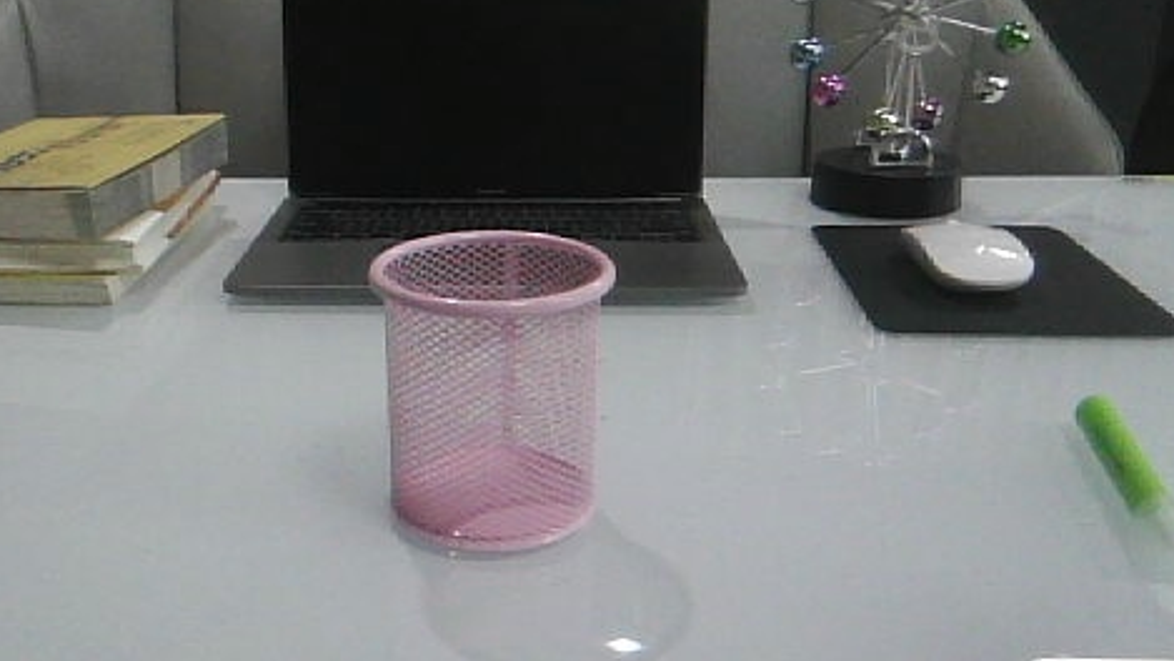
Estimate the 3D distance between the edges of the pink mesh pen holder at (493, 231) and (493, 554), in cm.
13.0
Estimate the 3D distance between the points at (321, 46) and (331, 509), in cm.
49.0
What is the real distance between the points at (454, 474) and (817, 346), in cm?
28.5
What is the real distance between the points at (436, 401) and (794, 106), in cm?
81.8
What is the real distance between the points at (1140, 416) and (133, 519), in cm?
44.7
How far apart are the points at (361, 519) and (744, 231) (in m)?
0.464
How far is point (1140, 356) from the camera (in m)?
0.635
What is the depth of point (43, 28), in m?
1.221
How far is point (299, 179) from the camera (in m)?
0.898
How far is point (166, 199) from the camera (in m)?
0.777
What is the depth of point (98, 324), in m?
0.704
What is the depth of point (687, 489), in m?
0.507
